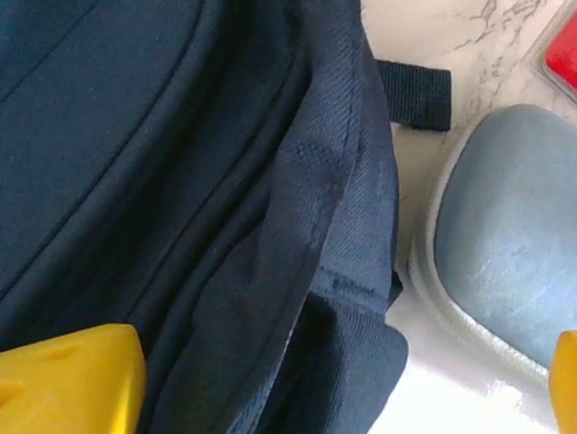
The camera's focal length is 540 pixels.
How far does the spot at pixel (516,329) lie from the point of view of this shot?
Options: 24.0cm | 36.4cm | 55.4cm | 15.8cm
15.8cm
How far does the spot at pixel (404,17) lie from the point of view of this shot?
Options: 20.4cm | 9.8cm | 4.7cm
20.4cm
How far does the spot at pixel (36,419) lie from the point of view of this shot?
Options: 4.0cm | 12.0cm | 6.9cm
6.9cm
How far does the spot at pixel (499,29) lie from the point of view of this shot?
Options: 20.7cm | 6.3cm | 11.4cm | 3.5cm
20.7cm
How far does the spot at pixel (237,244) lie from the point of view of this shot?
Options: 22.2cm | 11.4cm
11.4cm
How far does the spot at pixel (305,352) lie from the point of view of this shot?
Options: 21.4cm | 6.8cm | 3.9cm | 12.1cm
12.1cm
